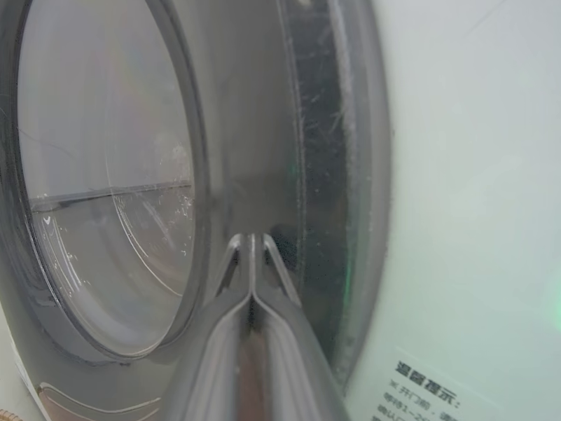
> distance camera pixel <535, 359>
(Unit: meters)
0.091 m
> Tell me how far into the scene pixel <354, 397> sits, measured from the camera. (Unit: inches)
4.7 in
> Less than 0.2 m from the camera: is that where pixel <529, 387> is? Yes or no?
yes
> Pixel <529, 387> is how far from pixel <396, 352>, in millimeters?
33 mm
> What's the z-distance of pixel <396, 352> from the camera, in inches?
4.3 in
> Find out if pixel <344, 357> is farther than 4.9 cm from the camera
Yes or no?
yes
